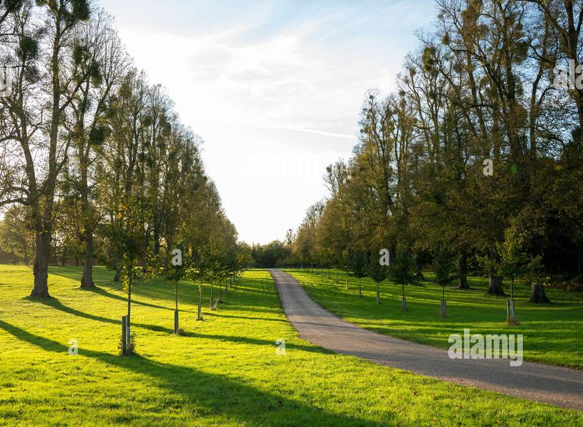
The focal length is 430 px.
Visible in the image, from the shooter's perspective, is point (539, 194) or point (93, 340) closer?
point (93, 340)

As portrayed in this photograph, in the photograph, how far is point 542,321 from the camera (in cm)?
1916

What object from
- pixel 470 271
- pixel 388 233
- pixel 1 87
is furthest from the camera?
pixel 470 271

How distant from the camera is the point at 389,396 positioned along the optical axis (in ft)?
27.6

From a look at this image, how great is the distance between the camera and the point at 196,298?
31.1 m

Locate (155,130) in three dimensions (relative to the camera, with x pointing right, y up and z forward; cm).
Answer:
(-1209, 735, 3735)

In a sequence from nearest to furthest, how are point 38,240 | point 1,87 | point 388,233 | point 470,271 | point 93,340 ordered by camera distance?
point 93,340 → point 1,87 → point 38,240 → point 388,233 → point 470,271

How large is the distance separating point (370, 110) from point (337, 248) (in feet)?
55.2

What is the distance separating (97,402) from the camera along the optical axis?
7667 mm

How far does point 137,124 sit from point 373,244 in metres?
23.8

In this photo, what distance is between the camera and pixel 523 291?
128ft

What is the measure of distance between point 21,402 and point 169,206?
31191mm

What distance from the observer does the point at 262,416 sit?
708cm

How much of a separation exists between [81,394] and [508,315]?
1593 cm

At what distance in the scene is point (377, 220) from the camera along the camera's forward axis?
4197cm

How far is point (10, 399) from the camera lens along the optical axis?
25.3 ft

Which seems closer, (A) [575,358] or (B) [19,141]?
(A) [575,358]

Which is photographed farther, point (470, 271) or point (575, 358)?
point (470, 271)

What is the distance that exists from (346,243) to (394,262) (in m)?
22.7

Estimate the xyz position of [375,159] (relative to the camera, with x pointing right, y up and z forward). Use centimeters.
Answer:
(918, 594, 4704)

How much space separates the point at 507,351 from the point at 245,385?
8869 millimetres

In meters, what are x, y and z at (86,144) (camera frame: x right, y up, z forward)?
(-12.85, 4.36, 26.28)

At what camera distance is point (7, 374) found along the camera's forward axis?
960 centimetres
